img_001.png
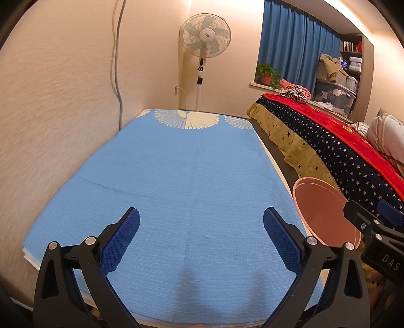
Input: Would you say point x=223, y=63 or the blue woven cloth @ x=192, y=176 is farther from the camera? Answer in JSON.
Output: {"answer": "point x=223, y=63"}
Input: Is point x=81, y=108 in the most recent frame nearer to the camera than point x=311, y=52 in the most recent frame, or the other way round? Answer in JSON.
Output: {"answer": "point x=81, y=108 in the most recent frame"}
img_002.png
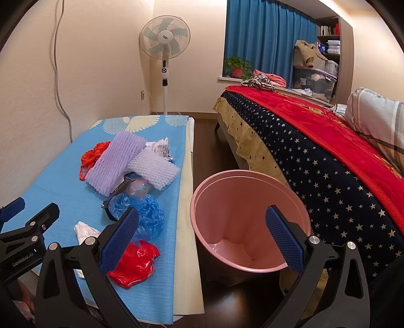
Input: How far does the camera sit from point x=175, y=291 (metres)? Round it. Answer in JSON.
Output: {"answer_m": 0.14}
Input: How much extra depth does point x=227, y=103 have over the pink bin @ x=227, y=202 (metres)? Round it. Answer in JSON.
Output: {"answer_m": 0.58}
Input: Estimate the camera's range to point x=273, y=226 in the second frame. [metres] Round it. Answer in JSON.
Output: {"answer_m": 0.09}
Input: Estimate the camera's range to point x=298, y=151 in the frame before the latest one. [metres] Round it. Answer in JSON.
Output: {"answer_m": 0.58}
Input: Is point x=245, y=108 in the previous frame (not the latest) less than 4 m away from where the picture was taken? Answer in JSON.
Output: {"answer": true}
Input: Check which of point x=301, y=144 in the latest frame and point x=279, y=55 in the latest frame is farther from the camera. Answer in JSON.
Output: {"answer": "point x=279, y=55 in the latest frame"}
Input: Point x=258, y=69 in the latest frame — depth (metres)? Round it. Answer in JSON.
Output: {"answer_m": 1.90}
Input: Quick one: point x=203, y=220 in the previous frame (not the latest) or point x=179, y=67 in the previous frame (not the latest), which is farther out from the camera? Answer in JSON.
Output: {"answer": "point x=179, y=67 in the previous frame (not the latest)"}
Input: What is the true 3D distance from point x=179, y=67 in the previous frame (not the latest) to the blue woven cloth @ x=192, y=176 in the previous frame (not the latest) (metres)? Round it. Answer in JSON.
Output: {"answer_m": 1.36}
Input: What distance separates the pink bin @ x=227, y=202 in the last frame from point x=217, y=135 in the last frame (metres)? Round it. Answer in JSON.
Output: {"answer_m": 1.11}
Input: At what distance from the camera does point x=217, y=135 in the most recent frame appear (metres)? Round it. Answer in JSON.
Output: {"answer_m": 1.44}
